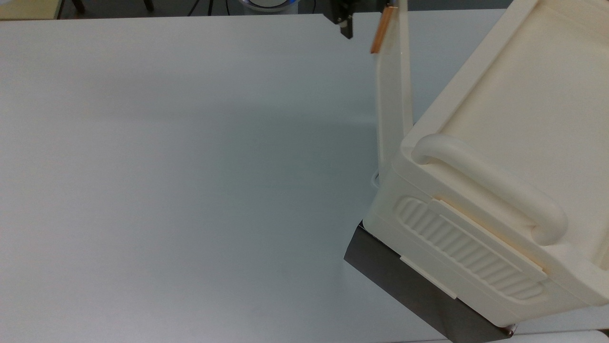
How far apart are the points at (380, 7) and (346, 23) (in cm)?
7.8
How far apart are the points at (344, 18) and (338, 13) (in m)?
0.02
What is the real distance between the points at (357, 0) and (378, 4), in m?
0.09
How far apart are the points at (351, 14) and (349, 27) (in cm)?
2.4
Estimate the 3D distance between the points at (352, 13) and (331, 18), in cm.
3.0
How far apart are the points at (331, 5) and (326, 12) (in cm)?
3.2
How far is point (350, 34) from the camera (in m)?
0.61
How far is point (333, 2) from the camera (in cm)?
54.7
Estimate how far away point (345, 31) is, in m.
0.61
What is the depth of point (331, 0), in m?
0.54
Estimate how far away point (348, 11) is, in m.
0.58
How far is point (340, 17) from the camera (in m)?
0.57
